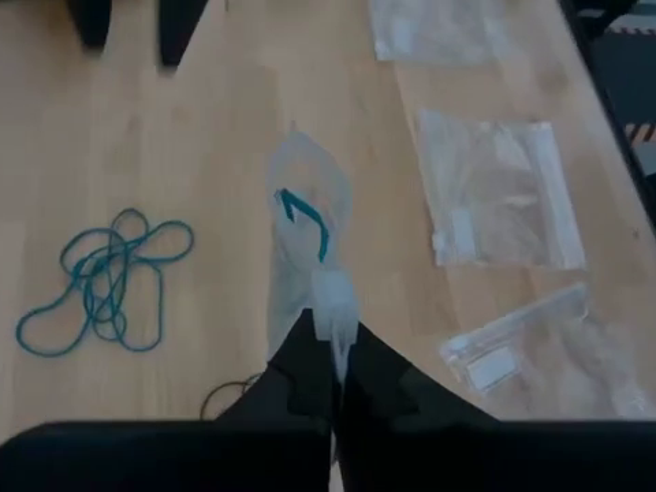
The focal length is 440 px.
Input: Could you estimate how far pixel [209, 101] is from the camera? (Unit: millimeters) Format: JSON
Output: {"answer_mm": 405}
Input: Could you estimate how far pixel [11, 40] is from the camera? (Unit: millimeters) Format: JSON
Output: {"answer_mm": 376}
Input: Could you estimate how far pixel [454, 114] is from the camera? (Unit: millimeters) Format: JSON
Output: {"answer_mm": 472}
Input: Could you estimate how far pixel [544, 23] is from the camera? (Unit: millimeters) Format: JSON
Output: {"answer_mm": 562}
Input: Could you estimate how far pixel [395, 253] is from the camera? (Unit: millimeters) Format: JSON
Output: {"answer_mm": 396}
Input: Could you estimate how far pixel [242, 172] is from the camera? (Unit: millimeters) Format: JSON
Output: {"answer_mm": 387}
